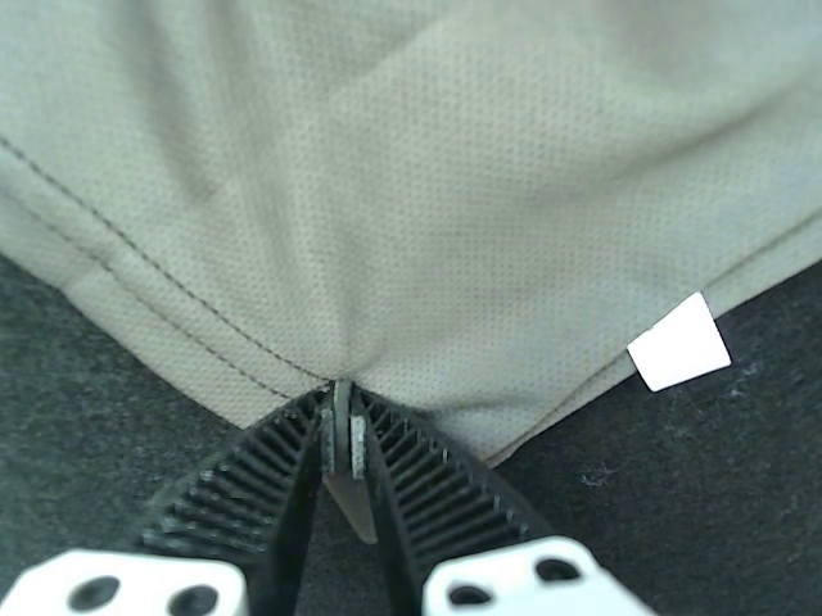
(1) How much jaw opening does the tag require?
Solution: 0.021 metres
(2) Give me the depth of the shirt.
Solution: 0.134 metres
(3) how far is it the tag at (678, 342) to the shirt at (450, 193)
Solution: 0.068 metres
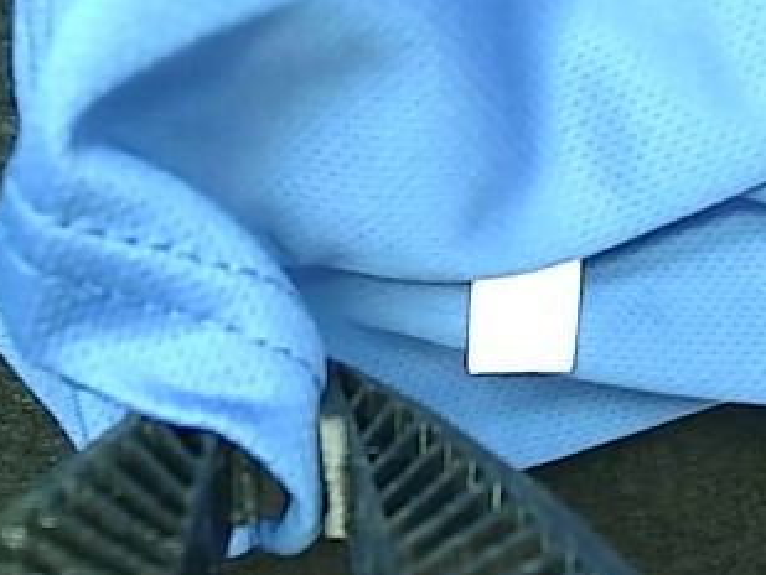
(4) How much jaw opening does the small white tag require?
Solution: 0.015 metres
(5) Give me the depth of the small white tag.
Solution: 0.152 metres
